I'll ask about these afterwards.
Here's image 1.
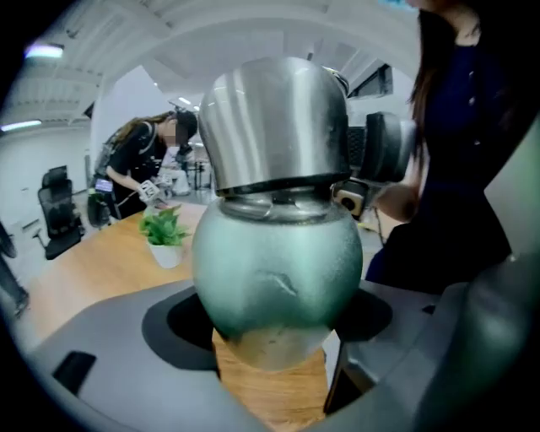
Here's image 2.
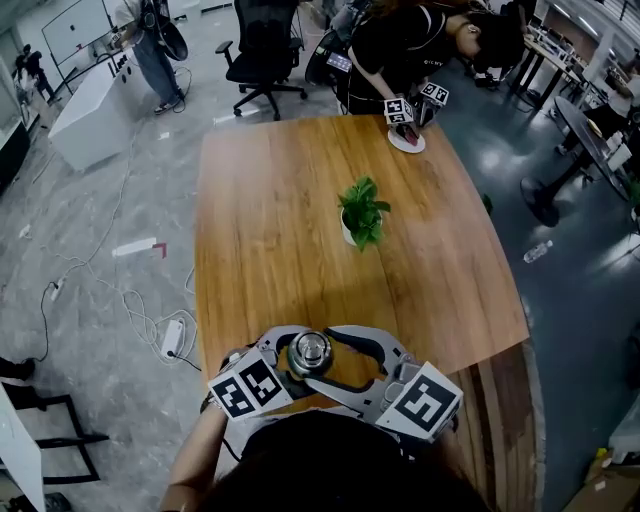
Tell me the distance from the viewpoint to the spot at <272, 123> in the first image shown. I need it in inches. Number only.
1.5
